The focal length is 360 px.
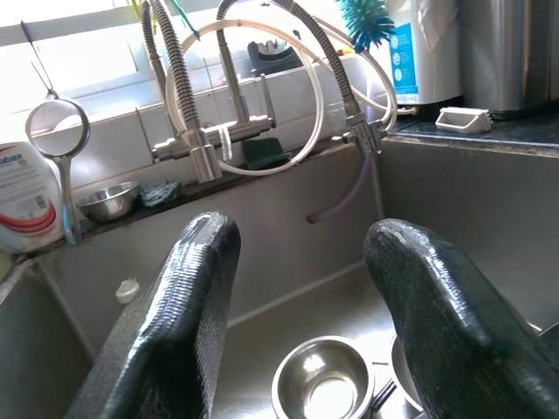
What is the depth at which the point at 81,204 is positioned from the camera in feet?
1.535

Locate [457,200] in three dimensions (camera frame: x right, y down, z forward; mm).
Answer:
(230, -12, 464)

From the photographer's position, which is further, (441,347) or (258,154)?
(258,154)

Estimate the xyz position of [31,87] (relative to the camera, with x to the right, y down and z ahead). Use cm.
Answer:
(-36.0, -17.2, 48.5)

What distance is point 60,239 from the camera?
449 millimetres

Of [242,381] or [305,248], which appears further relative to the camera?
[305,248]

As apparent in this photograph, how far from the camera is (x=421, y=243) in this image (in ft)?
0.252

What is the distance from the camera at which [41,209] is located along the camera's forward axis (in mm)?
428

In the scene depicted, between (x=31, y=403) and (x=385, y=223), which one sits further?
(x=31, y=403)

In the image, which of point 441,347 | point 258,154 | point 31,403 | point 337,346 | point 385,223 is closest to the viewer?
point 441,347

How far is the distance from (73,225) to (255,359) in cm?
31.1

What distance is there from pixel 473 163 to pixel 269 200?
11.33 inches

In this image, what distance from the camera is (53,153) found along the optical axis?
45.5cm

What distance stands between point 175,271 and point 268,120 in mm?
493

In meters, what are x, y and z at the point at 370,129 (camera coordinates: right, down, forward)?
(0.110, -0.102, 0.446)

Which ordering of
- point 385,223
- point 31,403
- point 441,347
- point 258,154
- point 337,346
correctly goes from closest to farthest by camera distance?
point 441,347 < point 385,223 < point 31,403 < point 337,346 < point 258,154

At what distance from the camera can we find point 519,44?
43.4 cm

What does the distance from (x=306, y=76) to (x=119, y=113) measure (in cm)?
30.3

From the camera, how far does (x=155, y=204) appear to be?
0.475 m

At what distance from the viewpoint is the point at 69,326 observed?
17.80 inches

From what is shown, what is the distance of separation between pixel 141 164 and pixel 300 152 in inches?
9.48

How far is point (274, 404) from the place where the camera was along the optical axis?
0.399 m

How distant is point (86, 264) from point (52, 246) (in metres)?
0.045
